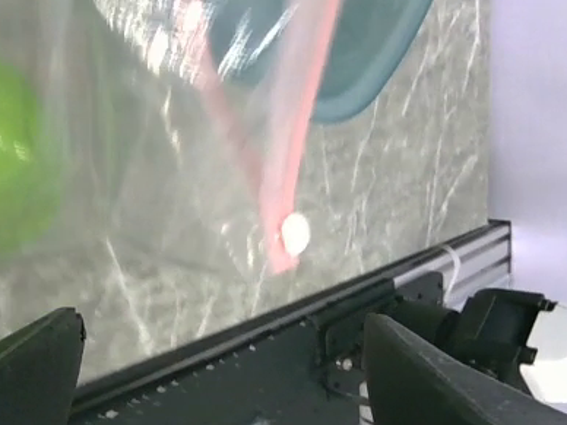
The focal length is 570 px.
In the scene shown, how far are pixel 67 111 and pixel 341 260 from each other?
0.27 meters

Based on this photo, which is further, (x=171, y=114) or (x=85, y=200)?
(x=171, y=114)

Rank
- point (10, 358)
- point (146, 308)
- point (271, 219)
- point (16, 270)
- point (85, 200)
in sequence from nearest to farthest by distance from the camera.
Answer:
point (10, 358) → point (16, 270) → point (85, 200) → point (146, 308) → point (271, 219)

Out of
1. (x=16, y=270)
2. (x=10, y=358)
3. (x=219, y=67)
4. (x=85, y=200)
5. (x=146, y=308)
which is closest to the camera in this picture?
(x=10, y=358)

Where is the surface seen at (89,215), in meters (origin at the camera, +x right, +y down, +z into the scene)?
(-0.111, 0.002, 0.322)

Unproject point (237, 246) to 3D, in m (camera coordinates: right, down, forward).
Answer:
(-0.033, 0.024, 0.408)

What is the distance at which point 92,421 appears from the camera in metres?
0.33

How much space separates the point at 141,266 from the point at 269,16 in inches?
7.94

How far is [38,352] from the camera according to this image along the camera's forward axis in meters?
0.11

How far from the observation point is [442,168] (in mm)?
622

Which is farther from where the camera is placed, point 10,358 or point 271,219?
point 271,219

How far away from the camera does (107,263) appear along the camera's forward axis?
1.087 feet

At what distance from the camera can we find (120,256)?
1.108 ft

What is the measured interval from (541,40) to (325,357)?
0.47m

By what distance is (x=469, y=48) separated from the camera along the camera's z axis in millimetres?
649

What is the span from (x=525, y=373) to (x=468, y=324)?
0.192 feet

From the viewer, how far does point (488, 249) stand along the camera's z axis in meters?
0.72

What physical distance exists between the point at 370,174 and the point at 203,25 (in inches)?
8.50

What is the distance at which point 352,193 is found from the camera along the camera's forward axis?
1.661 ft

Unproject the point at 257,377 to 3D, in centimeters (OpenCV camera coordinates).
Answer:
(-2.0, 12.6, 42.8)

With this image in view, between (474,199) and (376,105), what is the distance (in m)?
0.23

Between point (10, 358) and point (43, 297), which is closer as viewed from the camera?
point (10, 358)

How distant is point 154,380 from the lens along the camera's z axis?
14.21 inches
